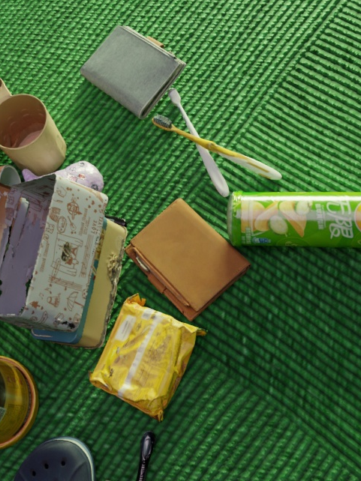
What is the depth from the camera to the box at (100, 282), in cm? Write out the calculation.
Edge pixels: (123, 219), (42, 340)
Physical size across the line of sight ≈ 18.7 cm
Size in the image = √((123 - 42)² + (340 - 219)²) = 146 px
Focal length ≈ 690 px
Depth = focal length · physical size / size in the image = 690 · 18.7 / 146 = 88.4 cm
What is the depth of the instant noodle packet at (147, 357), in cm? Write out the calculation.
Edge pixels: (166, 314), (123, 401)
Physical size across the line of sight ≈ 12.0 cm
Size in the image = √((166 - 123)² + (401 - 314)²) = 97 px
Depth = focal length · physical size / size in the image = 690 · 12.0 / 97 = 85.4 cm
